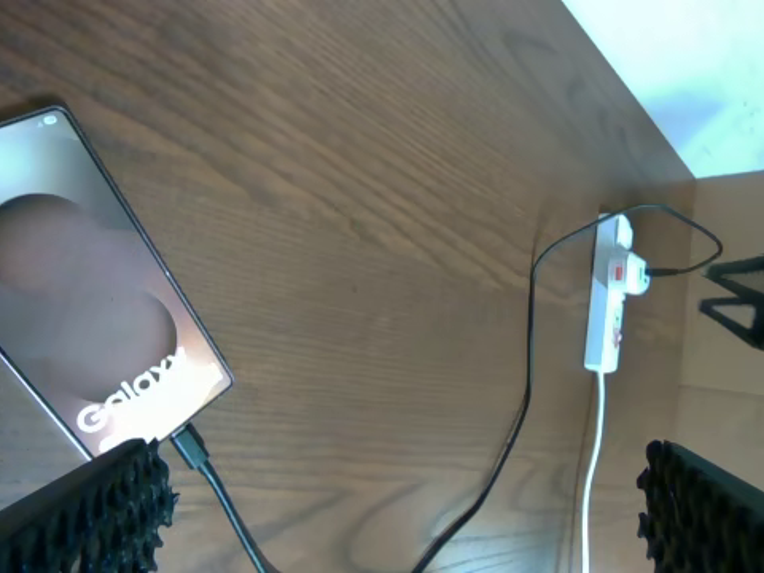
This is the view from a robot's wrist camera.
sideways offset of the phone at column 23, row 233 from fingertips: Left by 16.7 cm
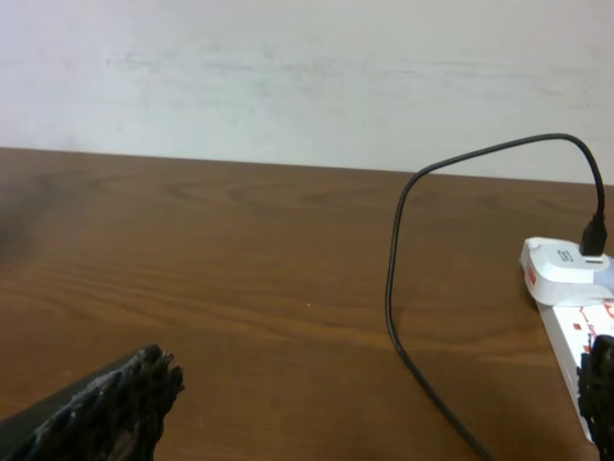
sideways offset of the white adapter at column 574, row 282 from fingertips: Right by 16.2 cm
